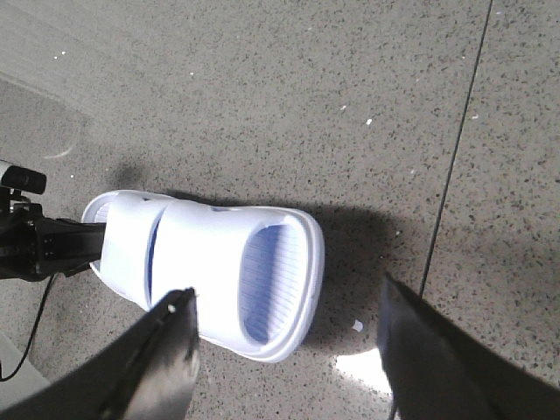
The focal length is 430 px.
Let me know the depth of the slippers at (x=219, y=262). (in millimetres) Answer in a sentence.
The camera is separated from the slippers at (x=219, y=262) by 275 mm.
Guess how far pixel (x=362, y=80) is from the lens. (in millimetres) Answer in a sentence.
The distance between the lens and pixel (x=362, y=80) is 348 mm.
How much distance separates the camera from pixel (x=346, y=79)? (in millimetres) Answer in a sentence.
Pixel (x=346, y=79) lies at roughly 359 mm from the camera.
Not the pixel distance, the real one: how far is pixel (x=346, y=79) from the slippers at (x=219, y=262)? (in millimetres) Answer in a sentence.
The distance from pixel (x=346, y=79) to the slippers at (x=219, y=262) is 189 mm.
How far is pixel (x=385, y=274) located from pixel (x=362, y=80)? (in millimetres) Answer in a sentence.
As the crow flies, pixel (x=385, y=274) to pixel (x=362, y=80) is 157 mm.
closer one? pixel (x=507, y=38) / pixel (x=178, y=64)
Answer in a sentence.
Between pixel (x=507, y=38) and pixel (x=178, y=64), the one that comes first in depth is pixel (x=507, y=38).
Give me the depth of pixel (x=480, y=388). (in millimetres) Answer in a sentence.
Pixel (x=480, y=388) is at a depth of 66 mm.
